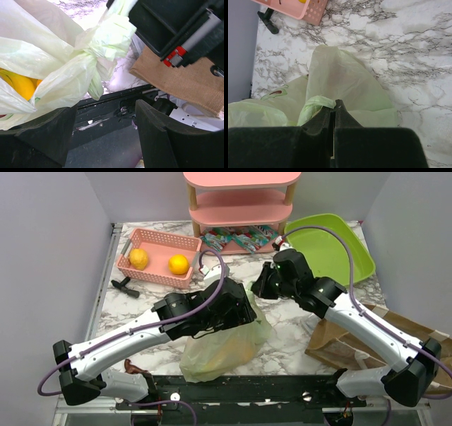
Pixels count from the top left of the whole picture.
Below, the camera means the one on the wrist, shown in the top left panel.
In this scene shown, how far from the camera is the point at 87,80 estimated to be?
130 millimetres

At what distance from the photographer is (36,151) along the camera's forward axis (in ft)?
0.228

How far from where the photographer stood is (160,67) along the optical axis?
388 mm

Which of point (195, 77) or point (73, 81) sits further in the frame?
point (195, 77)

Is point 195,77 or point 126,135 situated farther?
point 126,135

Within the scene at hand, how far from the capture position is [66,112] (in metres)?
0.116

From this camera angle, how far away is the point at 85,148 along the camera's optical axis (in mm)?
450

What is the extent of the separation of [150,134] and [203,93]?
27.0 cm

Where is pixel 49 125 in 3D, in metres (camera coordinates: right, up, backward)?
(-0.039, -0.024, -0.084)

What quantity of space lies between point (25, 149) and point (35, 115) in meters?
0.067

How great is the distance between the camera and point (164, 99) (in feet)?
1.432

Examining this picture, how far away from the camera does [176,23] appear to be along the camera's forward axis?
0.119 metres

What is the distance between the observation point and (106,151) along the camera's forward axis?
1.661ft

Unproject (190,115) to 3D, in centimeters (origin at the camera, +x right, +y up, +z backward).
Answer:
(21.9, -8.4, -38.3)

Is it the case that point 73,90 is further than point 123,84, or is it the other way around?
point 123,84

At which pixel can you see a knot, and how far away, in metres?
(101,45), 0.117 metres

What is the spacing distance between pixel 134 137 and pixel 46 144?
0.550m

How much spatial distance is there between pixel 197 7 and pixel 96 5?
32.0 cm
